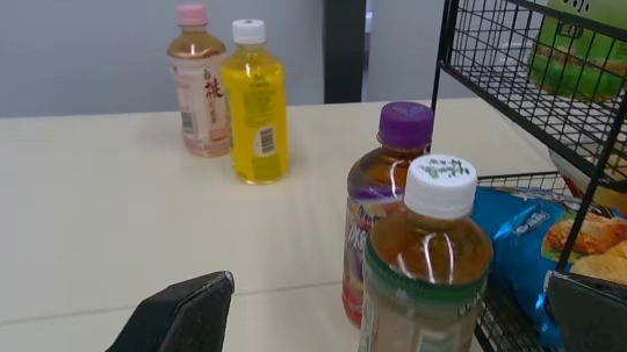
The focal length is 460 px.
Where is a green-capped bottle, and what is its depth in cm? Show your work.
Position in the image: (426, 256)
Edge pixels: (364, 275), (479, 302)
Size in pixels = sqrt((479 - 364)^2 + (302 - 275)^2) = 118 px
Physical size: about 5.5 cm
Distance from the camera = focal length * physical size / size in pixels = 460 * 5.5 / 118 = 21.4 cm
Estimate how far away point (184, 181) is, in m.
0.481
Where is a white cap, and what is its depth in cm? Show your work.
Position in the image: (441, 180)
Edge pixels: (406, 181), (475, 191)
Size in pixels = sqrt((475 - 406)^2 + (191 - 181)^2) = 70 px
Physical size: about 2.9 cm
Distance from the camera = focal length * physical size / size in pixels = 460 * 2.9 / 70 = 19.1 cm
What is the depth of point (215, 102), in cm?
49.1
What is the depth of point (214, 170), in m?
0.502
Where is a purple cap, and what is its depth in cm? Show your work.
Position in the image: (405, 122)
Edge pixels: (380, 121), (432, 128)
Size in pixels = sqrt((432 - 380)^2 + (128 - 121)^2) = 52 px
Physical size: about 2.8 cm
Distance from the camera = focal length * physical size / size in pixels = 460 * 2.8 / 52 = 24.8 cm
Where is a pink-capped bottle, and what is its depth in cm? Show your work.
Position in the image: (196, 52)
Edge pixels: (194, 5), (203, 156)
Size in pixels = sqrt((203 - 194)^2 + (156 - 5)^2) = 151 px
Physical size: about 15.4 cm
Distance from the camera = focal length * physical size / size in pixels = 460 * 15.4 / 151 = 46.9 cm
